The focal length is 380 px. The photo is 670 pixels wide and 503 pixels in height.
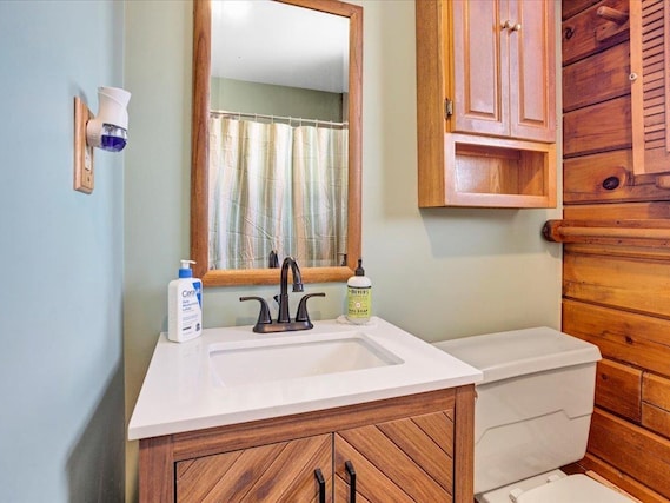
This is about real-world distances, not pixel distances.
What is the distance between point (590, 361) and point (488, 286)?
411 millimetres

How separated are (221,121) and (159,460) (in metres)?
0.89

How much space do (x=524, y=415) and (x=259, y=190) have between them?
3.44 feet

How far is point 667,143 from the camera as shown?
1.10m

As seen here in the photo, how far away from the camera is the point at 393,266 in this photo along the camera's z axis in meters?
1.33

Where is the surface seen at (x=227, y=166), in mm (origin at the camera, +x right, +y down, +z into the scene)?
(-318, -253, 1143)

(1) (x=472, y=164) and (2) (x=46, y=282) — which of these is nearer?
(2) (x=46, y=282)

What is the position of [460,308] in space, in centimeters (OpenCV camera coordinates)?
(48, 21, 142)

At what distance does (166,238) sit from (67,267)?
454mm

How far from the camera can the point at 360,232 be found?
4.18 ft

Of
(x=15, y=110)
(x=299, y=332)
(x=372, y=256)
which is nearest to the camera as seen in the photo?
(x=15, y=110)

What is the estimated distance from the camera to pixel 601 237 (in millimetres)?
1345

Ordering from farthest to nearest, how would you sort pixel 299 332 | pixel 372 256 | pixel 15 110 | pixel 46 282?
pixel 372 256, pixel 299 332, pixel 46 282, pixel 15 110

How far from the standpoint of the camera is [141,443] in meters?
0.61

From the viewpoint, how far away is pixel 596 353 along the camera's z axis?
47.4 inches

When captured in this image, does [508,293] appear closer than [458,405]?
No

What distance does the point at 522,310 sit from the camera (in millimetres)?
1516

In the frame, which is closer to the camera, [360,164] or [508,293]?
[360,164]

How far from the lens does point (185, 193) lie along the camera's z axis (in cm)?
112

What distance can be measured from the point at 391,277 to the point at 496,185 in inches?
22.3

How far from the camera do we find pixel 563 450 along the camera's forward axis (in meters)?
1.20

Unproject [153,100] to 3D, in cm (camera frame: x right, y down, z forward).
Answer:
(-51, -43, 109)

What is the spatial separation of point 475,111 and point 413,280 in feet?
1.97
